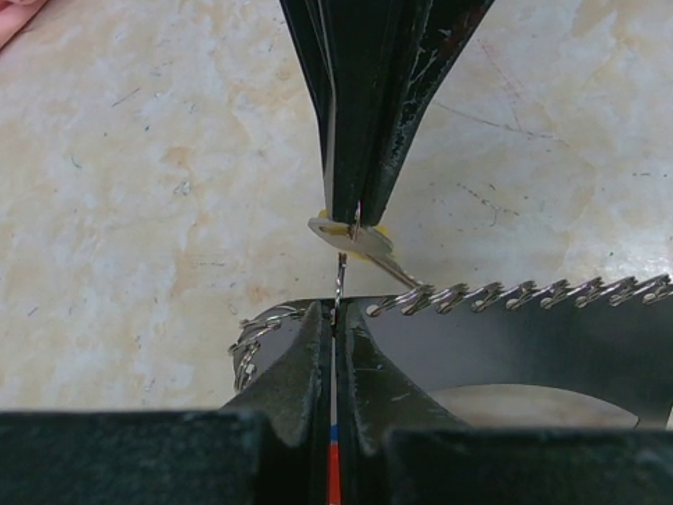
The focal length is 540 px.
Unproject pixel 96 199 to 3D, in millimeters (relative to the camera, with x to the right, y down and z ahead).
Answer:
(-150, -33, 338)

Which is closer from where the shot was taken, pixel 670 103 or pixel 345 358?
pixel 345 358

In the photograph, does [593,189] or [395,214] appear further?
[395,214]

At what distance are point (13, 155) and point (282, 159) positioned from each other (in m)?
0.226

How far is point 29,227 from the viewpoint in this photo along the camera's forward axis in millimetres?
351

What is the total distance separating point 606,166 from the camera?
0.758ft

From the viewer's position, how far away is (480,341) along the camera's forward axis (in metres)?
0.161

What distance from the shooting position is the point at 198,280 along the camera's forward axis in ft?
0.939

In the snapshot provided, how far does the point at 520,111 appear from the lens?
255mm

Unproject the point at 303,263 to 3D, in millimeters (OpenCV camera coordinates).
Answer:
(-16, 5, 267)

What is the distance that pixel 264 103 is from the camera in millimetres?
317

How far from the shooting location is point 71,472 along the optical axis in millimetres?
32

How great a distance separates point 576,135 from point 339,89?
0.168m

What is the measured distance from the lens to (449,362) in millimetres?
164

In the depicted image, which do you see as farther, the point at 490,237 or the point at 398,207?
the point at 398,207

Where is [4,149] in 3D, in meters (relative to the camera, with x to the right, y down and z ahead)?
(-0.244, -0.076, 0.395)

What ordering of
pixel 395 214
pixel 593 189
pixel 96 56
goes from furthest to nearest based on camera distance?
pixel 96 56 → pixel 395 214 → pixel 593 189

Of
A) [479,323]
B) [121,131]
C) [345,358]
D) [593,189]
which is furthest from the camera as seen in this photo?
[121,131]

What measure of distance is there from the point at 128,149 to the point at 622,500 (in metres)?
0.357

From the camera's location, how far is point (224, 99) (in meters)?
0.331

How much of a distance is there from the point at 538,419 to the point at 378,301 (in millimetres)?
93

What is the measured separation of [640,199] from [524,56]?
9.3cm

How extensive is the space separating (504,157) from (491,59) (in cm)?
5.9
